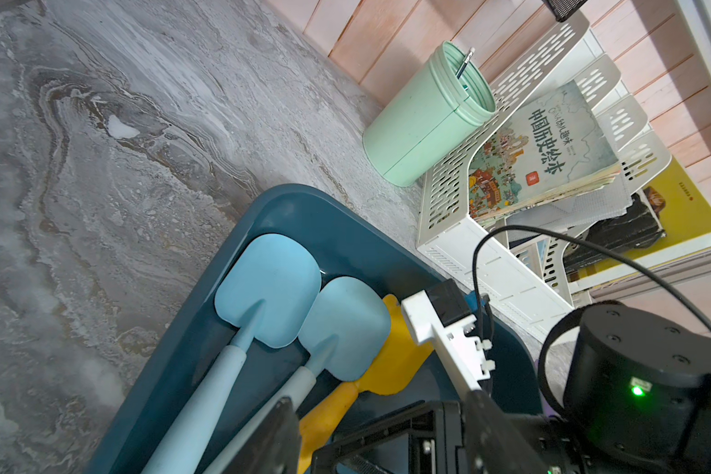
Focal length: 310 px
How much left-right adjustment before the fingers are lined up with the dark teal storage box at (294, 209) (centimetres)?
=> Looks like 7.2 cm left.
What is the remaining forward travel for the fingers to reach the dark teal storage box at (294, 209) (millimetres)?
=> Around 170 mm to go.
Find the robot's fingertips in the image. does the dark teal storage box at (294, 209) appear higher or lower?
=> In the image, the dark teal storage box at (294, 209) appears higher than the robot's fingertips.
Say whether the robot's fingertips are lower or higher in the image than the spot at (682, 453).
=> The robot's fingertips are higher in the image.
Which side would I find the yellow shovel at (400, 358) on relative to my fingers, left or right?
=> Right!
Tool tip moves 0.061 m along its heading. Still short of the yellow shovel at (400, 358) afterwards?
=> Yes
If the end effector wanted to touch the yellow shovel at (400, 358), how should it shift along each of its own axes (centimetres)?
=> The gripper should go 1.6 cm right, 12.5 cm down and 12.9 cm forward.
